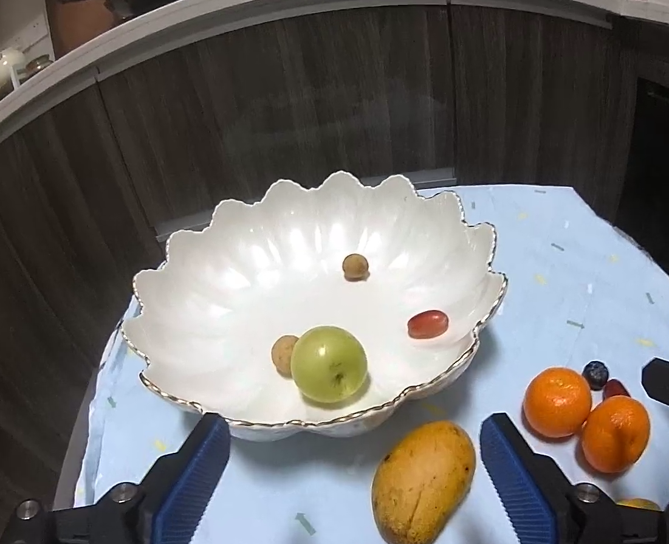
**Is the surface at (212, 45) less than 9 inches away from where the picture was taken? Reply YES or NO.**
NO

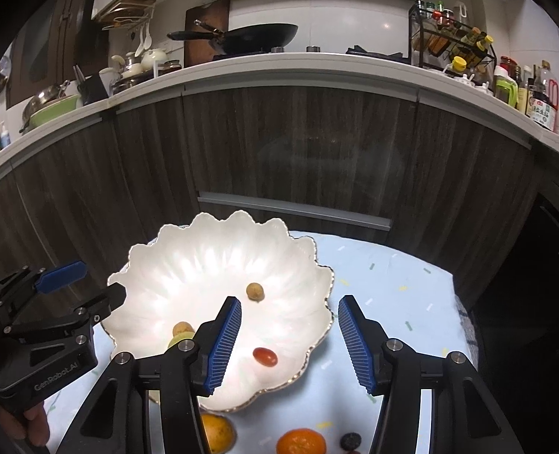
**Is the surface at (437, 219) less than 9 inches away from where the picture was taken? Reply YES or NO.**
NO

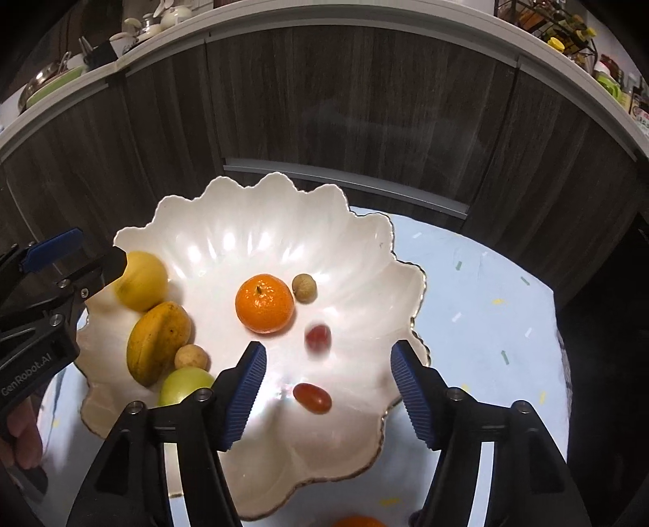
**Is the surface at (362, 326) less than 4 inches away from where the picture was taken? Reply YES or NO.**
NO

